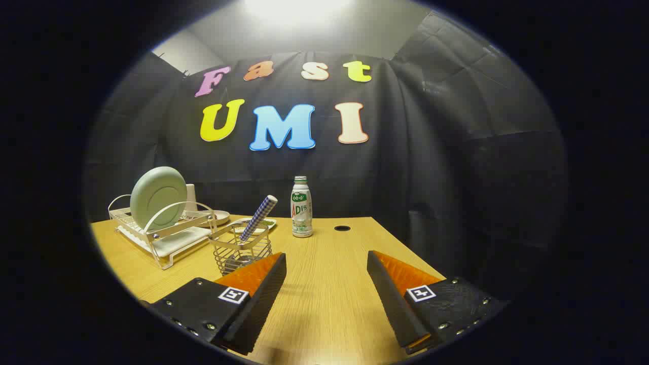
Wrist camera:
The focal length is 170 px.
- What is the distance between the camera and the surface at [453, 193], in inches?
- 21.4 inches
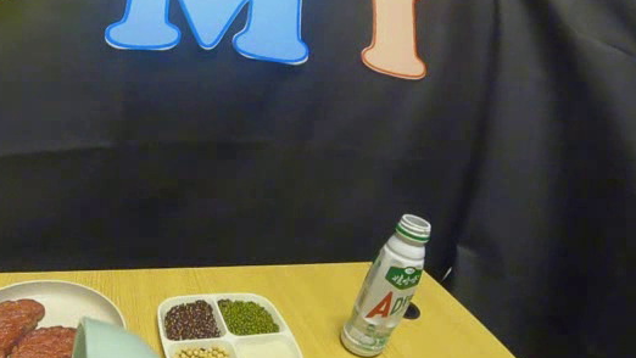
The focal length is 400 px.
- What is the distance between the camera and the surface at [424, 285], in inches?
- 29.1 inches
